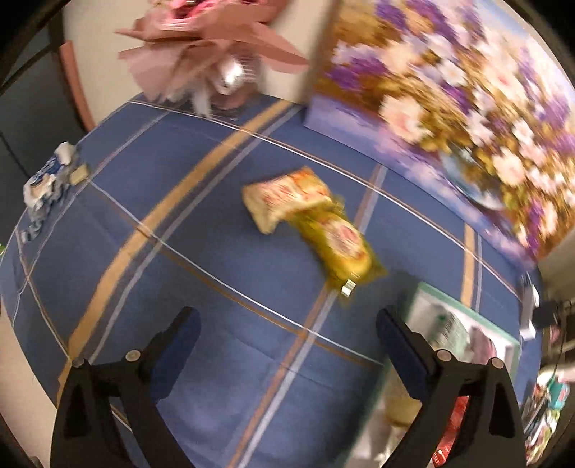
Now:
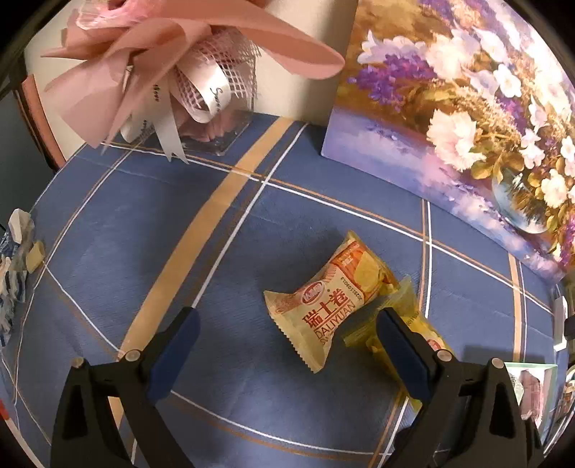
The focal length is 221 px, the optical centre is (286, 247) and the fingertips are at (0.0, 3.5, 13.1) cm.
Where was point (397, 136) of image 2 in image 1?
[358, 114]
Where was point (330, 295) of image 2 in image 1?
[280, 187]
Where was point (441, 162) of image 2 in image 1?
[392, 134]
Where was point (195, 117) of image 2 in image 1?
[219, 91]
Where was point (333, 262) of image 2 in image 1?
[288, 175]
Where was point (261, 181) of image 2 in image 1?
[259, 138]
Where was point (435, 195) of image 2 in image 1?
[390, 161]
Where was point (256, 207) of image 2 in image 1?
[253, 152]
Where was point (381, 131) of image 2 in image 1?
[347, 110]
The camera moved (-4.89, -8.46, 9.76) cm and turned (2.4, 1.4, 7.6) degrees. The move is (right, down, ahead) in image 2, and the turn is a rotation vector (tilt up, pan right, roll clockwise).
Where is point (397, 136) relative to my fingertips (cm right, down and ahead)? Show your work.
In image 1: (358, 114)
Lens distortion: too large to triangulate
Depth by eye ~ 20.9 cm
Right of the camera ~ 12.8 cm
Down from the camera ~ -12.8 cm
Offset = (right, down, depth) - fingertips = (12.8, -12.8, 20.9) - (0.0, 3.5, 13.1) = (12.8, -16.3, 7.8) cm
Would the fingertips close on that exact spot? no
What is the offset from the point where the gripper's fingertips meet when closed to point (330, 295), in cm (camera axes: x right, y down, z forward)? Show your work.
In image 1: (280, 187)
Lens distortion: small
Corrected for the turn = (280, 187) rotated by (-2.4, -1.4, -7.6) degrees = (267, 198)
Parallax in y = 198 - 295 = -97 px
Pixels from centre = 198 - 247 = -49 px
Depth = (focal length * move down - pixels from centre * move ahead) / parallax = (221 * (-8.46) - (-49) * 9.76) / (-97) = (-1869.66 - (-478.24)) / (-97) = -1391.42 / (-97) = 14.3 cm
Right of the camera ~ 3.0 cm
Down from the camera ~ 3.2 cm
Offset = (right, down, depth) - fingertips = (3.0, 3.2, 14.3) - (0.0, 3.5, 13.1) = (3.0, -0.3, 1.2) cm
Would the fingertips close on that exact spot? maybe
